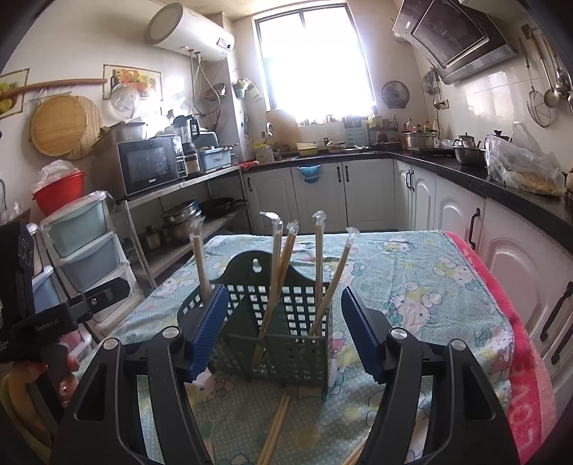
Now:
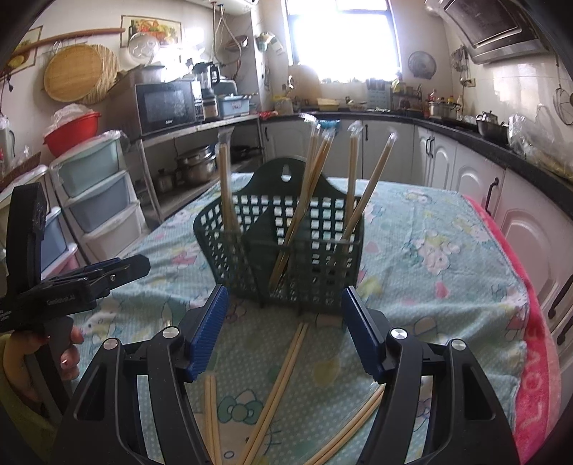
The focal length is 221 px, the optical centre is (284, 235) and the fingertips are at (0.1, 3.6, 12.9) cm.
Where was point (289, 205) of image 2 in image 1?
[263, 293]
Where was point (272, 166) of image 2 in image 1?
[243, 258]
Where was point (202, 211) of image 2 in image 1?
[184, 300]
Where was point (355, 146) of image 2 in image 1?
[320, 232]
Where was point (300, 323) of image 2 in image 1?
[283, 395]
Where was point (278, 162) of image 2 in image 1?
[248, 255]
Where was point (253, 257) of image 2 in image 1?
[233, 347]
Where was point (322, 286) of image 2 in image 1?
[299, 366]
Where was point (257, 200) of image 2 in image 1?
[234, 288]
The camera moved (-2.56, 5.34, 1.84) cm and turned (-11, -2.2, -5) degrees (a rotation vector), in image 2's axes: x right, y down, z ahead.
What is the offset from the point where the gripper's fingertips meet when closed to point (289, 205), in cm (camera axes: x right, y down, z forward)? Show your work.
In image 1: (263, 293)
Lens distortion: small
Corrected for the turn = (263, 293) rotated by (11, 2.2, 5) degrees = (269, 248)
Shift in y = 248 - 205 = 43 px
Pixels from centre = 248 - 235 = 13 px
Depth = (focal length · move down - pixels from centre · move ahead) / shift = (221 · 5.34 - 13 · 1.84) / 43 = (1180.14 - 23.92) / 43 = 1156.22 / 43 = 26.9 cm
Right of the camera = (x - centre x) · depth / focal length = (289 - 284) · 26.9 / 221 = 0.6 cm
Down from the camera = (y - centre y) · depth / focal length = (205 - 235) · 26.9 / 221 = -3.7 cm
From the fingertips = (right, down, depth) - fingertips = (0.6, -3.7, 26.9) - (0.1, 3.6, 12.9) = (0.5, -7.3, 14.0) cm
Between the fingers? no
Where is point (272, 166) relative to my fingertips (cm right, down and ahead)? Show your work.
In image 1: (243, 258)
Lens distortion: too large to triangulate
Depth by eye ≈ 24.3 cm
Right of the camera ≈ -1.4 cm
Down from the camera ≈ -7.9 cm
From the fingertips = (right, down, depth) - fingertips = (-1.4, -7.9, 24.3) - (0.1, 3.6, 12.9) = (-1.5, -11.5, 11.4) cm
Between the fingers? no
